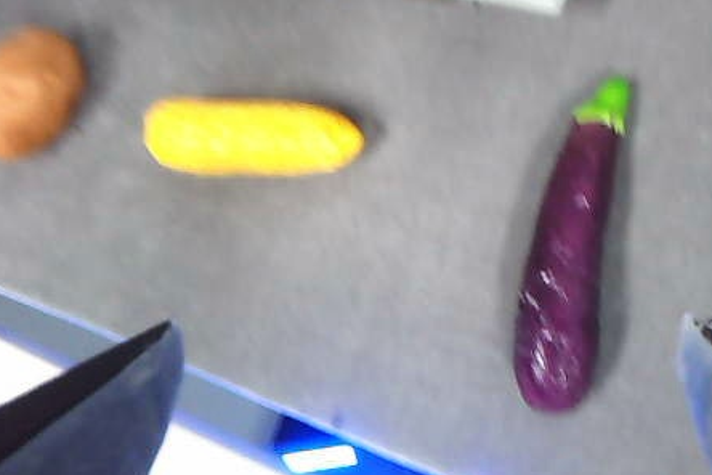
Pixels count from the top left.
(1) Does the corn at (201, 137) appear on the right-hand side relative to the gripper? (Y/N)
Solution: N
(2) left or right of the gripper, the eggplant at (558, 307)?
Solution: right
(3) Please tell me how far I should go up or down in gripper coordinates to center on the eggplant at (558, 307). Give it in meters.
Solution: 0.094 meters down
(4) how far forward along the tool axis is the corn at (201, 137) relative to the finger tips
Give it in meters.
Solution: ~0.288 meters
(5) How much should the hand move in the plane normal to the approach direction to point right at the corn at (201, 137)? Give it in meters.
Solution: 0.135 meters left; 0.042 meters down
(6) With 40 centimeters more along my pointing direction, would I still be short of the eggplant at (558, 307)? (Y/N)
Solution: N
